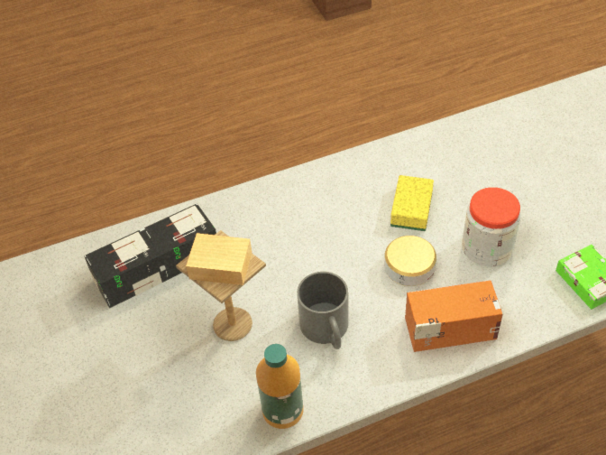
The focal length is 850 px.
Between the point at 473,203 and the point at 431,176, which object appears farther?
the point at 431,176

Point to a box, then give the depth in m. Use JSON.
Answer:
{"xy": [592, 276], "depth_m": 1.352}

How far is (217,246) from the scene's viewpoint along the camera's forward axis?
1.220m

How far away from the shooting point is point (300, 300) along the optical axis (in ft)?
4.209

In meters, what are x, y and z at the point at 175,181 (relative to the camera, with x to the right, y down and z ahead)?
(-0.362, -0.132, 2.435)

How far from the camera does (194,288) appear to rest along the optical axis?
1411 mm

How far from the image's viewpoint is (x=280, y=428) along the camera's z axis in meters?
1.240

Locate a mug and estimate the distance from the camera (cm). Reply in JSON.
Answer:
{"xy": [323, 299], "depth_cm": 136.7}

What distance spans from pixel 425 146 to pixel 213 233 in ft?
1.483

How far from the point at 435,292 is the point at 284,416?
0.971ft

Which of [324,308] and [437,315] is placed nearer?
[437,315]

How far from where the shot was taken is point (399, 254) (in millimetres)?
1392

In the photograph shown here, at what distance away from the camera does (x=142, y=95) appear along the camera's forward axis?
267.9 centimetres

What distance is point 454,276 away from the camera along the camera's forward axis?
1.401 metres

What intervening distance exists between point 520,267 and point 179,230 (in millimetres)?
568

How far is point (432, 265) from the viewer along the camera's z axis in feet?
4.517

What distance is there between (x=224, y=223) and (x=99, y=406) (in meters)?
0.387

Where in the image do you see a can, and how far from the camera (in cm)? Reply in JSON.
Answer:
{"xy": [409, 260], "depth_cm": 138.3}

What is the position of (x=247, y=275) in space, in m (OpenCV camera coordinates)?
(-0.079, 0.069, 1.223)

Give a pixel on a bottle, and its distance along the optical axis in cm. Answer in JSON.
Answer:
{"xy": [280, 387], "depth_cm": 115.5}

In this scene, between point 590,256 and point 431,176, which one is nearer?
point 590,256
